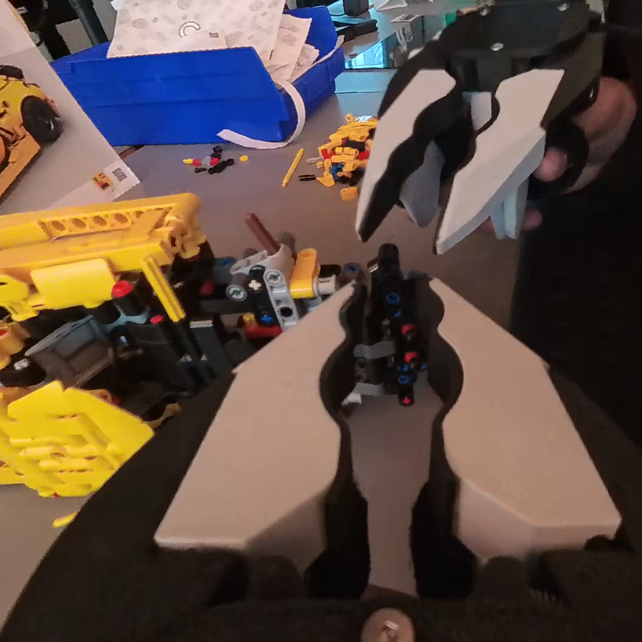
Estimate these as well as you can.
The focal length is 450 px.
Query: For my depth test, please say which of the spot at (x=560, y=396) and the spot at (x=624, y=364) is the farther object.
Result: spot at (x=624, y=364)
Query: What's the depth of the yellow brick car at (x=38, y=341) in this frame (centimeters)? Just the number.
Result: 18.7
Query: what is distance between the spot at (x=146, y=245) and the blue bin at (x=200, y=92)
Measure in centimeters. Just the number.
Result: 45.8
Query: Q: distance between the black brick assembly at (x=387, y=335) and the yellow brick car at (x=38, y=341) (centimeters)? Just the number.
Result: 13.0
